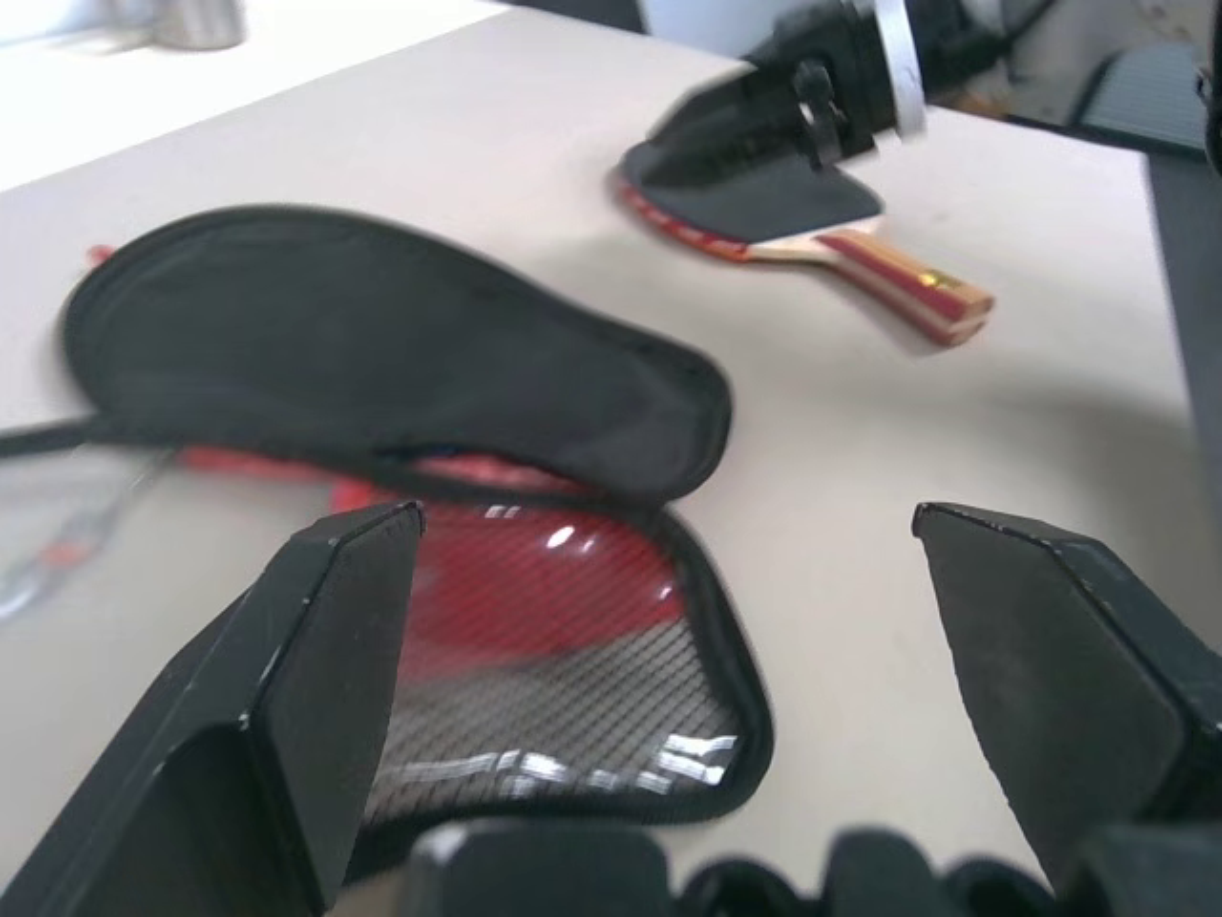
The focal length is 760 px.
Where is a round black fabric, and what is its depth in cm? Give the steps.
Location: (625, 409)
Endpoints: (68, 303), (726, 386)
Size in pixels = sqrt((726 - 68)^2 + (386 - 303)^2) = 663 px
Physical size: about 29.2 cm
Distance = focal length * physical size / size in pixels = 760 * 29.2 / 663 = 33.5 cm
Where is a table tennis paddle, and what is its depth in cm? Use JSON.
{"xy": [804, 220], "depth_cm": 44.4}
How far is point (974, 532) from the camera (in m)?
0.088
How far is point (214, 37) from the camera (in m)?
0.625
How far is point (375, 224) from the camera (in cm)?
40.2
